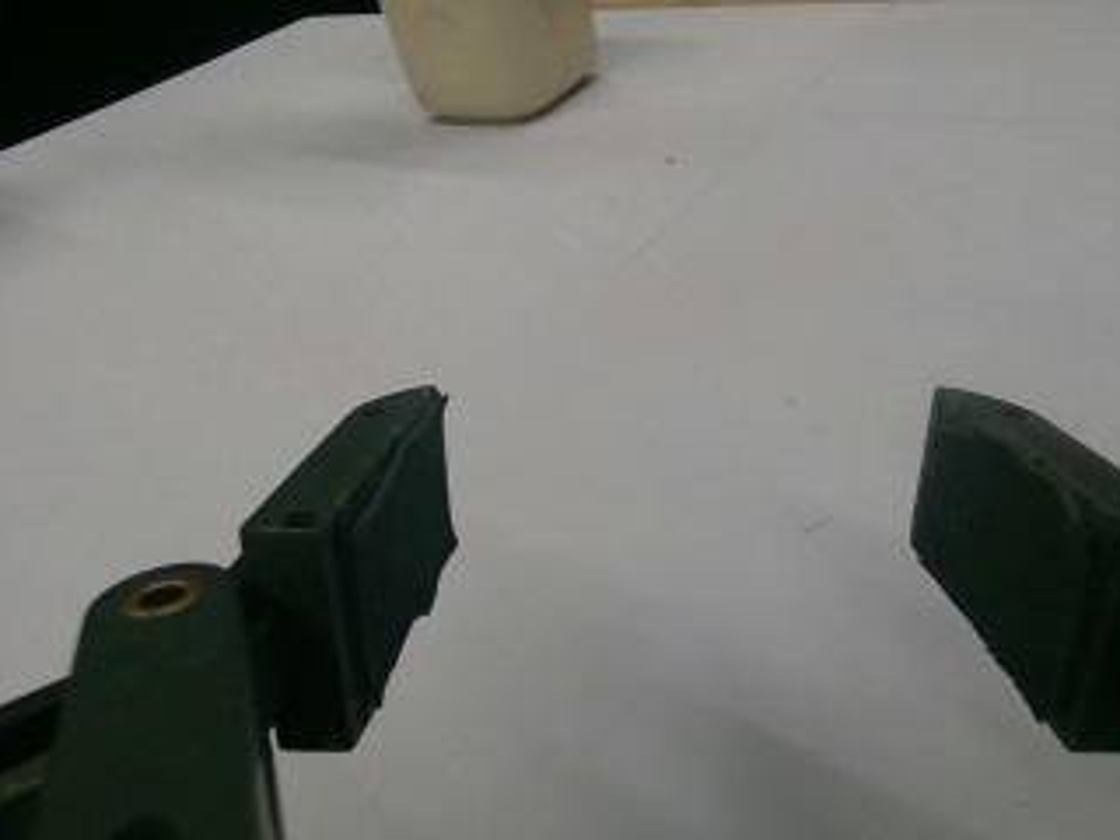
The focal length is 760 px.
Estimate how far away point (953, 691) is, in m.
0.129
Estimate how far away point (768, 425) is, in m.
0.184
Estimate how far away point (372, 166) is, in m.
0.362
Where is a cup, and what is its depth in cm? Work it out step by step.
Location: (488, 57)
Opposite edges: (400, 61), (596, 61)
Size in the image = 596 - 400 = 196 px
True size ≈ 9.6 cm
Distance = focal length * true size / size in the image = 760 * 9.6 / 196 = 37.2 cm
